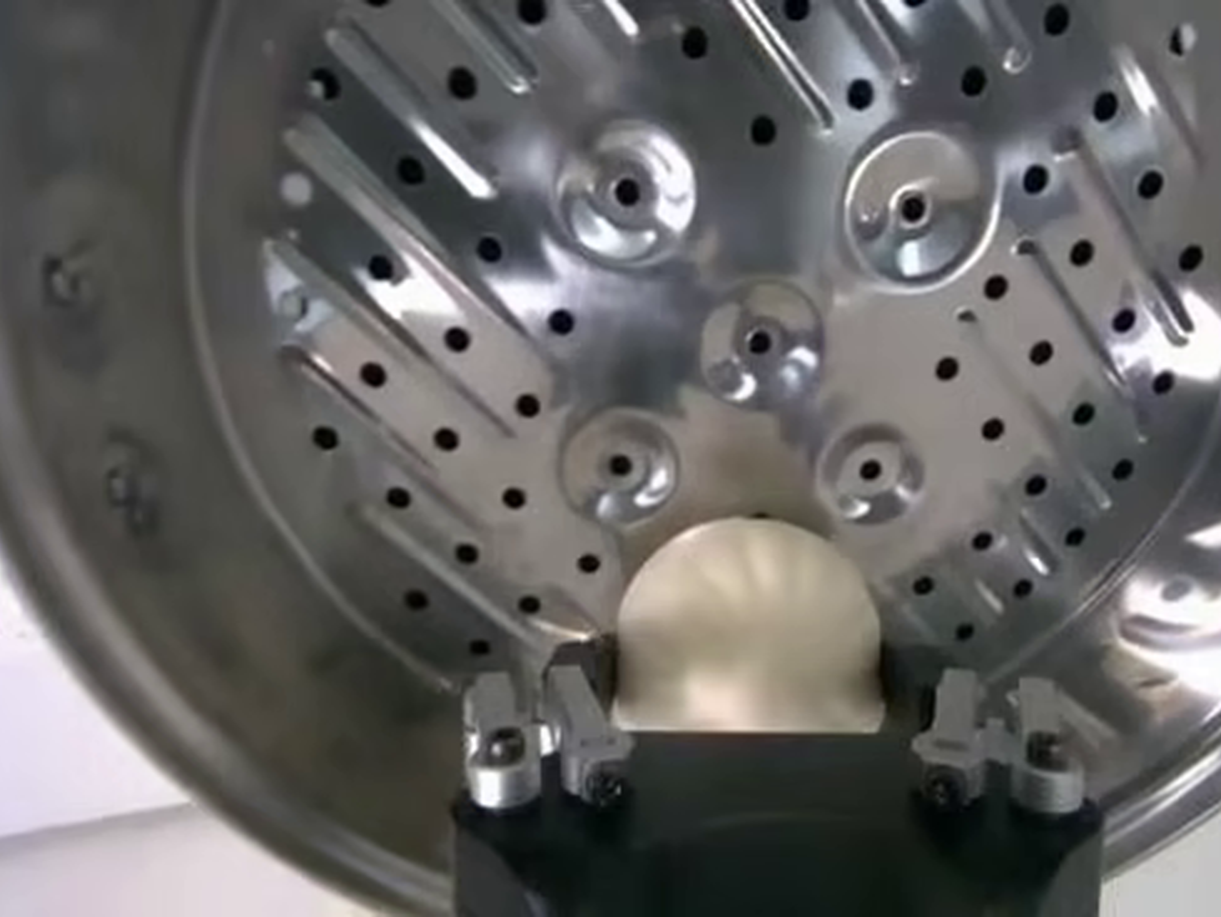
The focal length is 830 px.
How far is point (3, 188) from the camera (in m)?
0.131
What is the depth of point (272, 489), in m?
0.221
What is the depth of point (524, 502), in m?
0.234
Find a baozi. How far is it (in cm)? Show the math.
Position in the image: (748, 624)
Endpoints: (619, 624), (880, 624)
Apparent size = 880 - 619 = 261 px
Actual size ≈ 7.5 cm
Depth = focal length · actual size / apparent size = 830 · 7.5 / 261 = 23.9 cm
